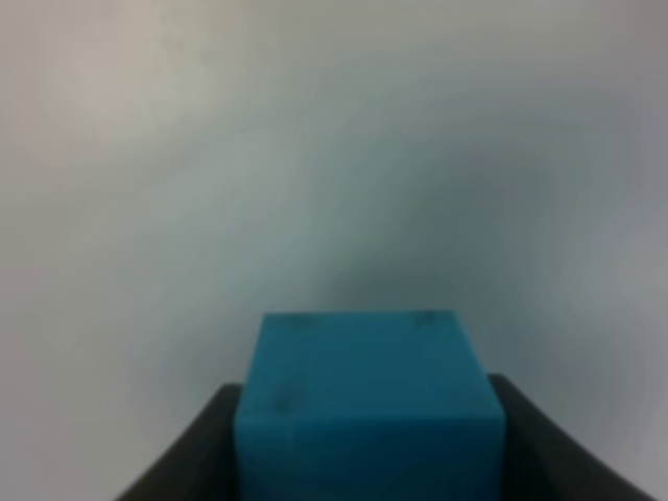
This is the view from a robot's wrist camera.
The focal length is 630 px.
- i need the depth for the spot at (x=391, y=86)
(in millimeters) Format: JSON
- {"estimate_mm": 207}
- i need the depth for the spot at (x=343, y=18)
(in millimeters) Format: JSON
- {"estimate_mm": 201}
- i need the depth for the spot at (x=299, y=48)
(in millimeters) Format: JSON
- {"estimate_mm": 202}
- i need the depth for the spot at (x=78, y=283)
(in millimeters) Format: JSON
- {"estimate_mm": 208}
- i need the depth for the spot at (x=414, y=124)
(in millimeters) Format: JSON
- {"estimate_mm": 211}
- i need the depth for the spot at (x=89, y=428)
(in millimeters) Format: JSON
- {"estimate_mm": 217}
